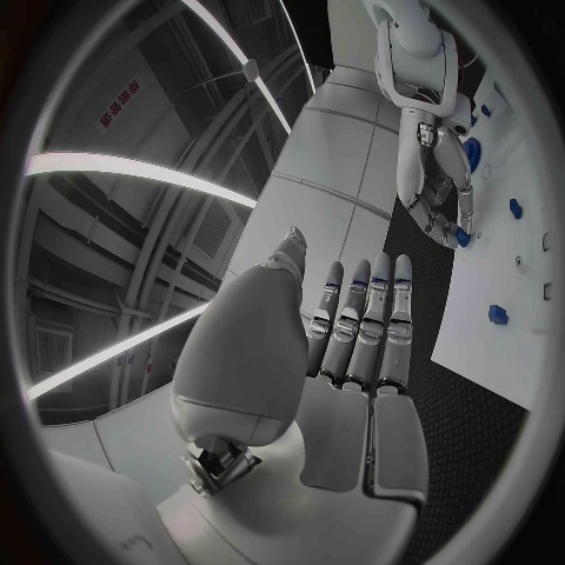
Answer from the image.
Checking pixel [349, 271] against pixel [352, 138], the farther from the camera turns out to be pixel [352, 138].
Checking pixel [260, 126] against pixel [343, 152], the farther from the camera turns out to be pixel [260, 126].
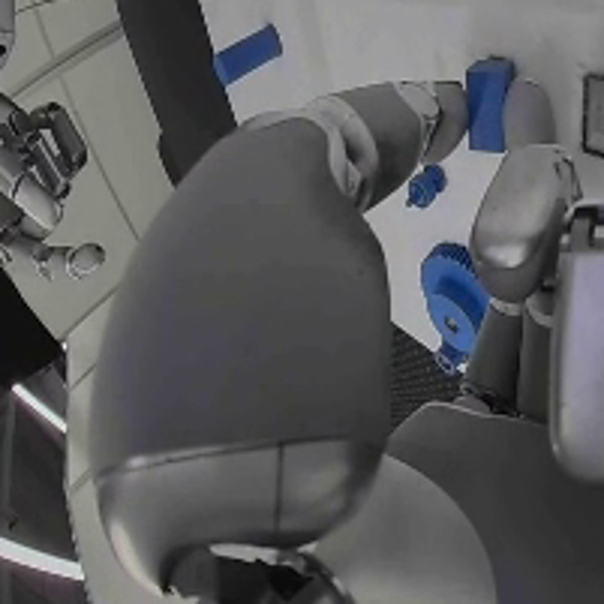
Checking pixel [112, 37] against pixel [590, 40], the farther from the camera turns out to be pixel [112, 37].
Checking pixel [100, 34] against pixel [479, 302], the farther from the camera turns out to be pixel [100, 34].
